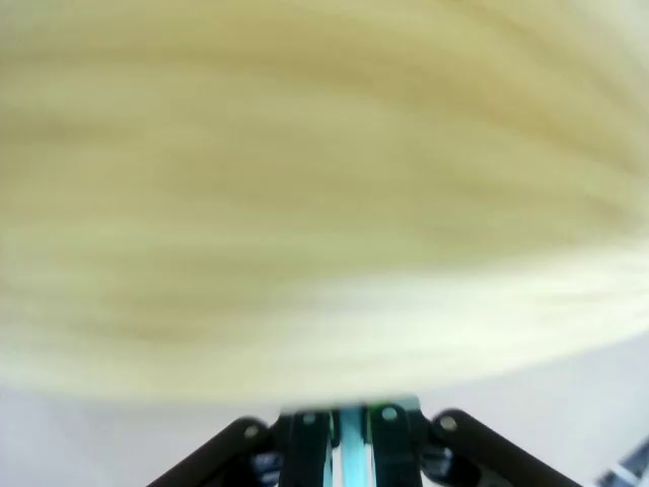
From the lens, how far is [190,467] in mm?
107

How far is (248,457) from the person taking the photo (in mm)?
114
